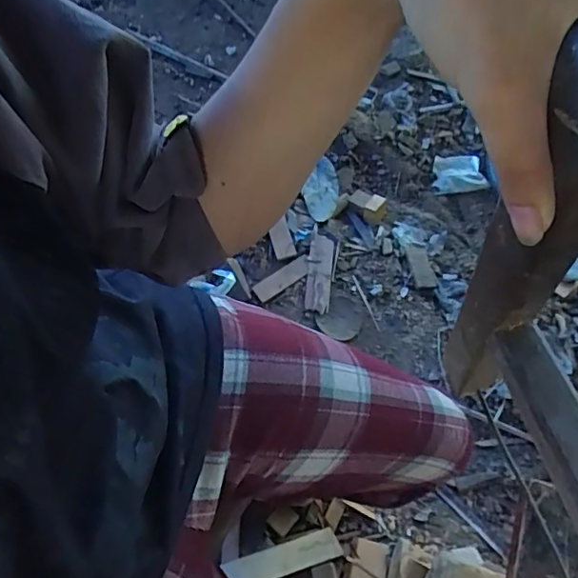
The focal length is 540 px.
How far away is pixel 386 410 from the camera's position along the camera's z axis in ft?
1.886

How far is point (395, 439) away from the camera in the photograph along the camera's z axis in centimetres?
59.2

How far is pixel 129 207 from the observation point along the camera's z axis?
0.915ft

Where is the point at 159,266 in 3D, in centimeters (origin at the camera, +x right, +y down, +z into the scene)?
(-7.6, -1.3, 31.5)

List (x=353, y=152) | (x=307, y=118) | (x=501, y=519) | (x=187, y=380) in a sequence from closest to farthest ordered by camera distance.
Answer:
(x=307, y=118)
(x=187, y=380)
(x=501, y=519)
(x=353, y=152)

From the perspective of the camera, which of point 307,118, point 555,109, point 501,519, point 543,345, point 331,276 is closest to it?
point 555,109

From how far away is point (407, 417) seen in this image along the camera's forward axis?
23.03 inches

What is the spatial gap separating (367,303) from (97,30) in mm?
950

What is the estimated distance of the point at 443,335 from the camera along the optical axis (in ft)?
3.730

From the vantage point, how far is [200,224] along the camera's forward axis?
0.309m

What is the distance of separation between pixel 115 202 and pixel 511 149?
189 millimetres

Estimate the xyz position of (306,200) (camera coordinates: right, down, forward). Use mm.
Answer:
(39, -203, 1241)

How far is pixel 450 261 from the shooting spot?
1.221 m

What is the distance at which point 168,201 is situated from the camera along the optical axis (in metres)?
0.283

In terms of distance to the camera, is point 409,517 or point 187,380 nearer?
point 187,380

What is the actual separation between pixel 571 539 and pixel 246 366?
291 mm

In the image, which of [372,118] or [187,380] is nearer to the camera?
[187,380]

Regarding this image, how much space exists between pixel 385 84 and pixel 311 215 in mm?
445

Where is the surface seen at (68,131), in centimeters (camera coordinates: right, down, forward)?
(-10.6, -7.6, 25.8)

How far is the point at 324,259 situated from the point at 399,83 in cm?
57.5

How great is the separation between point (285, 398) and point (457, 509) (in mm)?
663

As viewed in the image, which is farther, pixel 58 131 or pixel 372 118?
pixel 372 118

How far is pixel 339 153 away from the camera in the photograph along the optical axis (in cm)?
130.9
